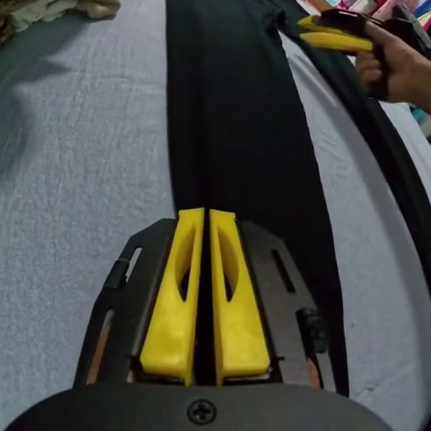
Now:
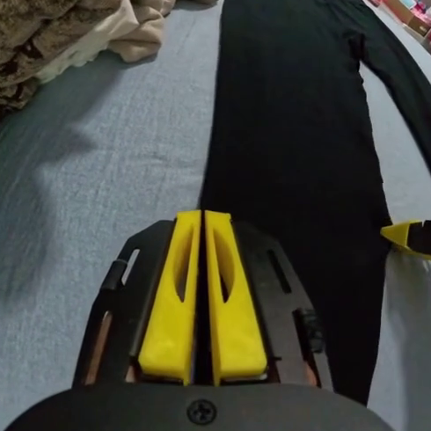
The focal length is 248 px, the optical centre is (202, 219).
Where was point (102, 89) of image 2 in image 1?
[71, 35]
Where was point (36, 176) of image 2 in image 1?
[14, 91]
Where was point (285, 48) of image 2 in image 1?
[219, 19]
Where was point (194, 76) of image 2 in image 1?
[147, 31]
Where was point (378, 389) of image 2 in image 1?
[341, 267]
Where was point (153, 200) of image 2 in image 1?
[120, 104]
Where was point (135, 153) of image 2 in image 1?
[102, 75]
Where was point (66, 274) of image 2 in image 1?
[42, 159]
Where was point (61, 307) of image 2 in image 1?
[36, 187]
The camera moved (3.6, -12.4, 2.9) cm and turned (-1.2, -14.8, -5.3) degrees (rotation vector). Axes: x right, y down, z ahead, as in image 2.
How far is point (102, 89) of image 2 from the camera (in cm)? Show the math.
Match in image 1: (71, 35)
Lens distortion: too large to triangulate
Depth: about 27.7 cm
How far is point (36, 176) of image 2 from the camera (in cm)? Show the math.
Match in image 1: (14, 91)
Lens distortion: too large to triangulate
Depth: about 23.0 cm
